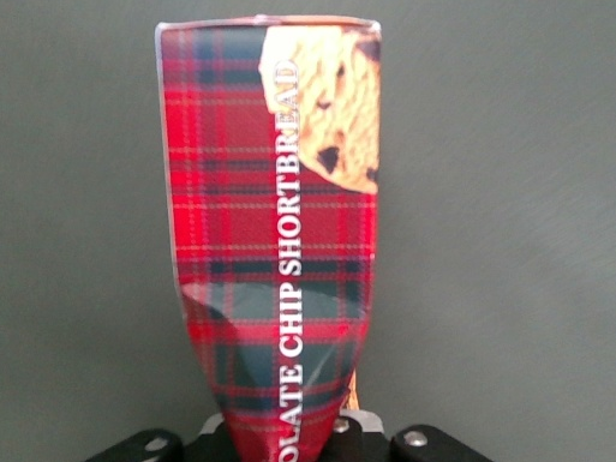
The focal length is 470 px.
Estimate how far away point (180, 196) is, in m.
0.087
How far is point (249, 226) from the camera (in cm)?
8.9
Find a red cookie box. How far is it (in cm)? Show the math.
Pixel: (273, 240)
Edges: (174, 266), (374, 266)
Apparent size = 374 - 174 = 200 px
Physical size: about 3.9 cm
Depth = focal length * physical size / apparent size = 470 * 3.9 / 200 = 9.2 cm
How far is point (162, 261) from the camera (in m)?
0.168
